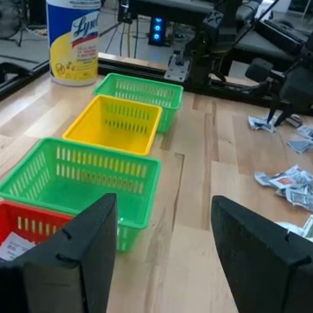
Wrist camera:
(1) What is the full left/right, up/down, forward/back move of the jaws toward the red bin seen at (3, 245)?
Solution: 14.0 cm left, 11.3 cm down and 12.3 cm forward
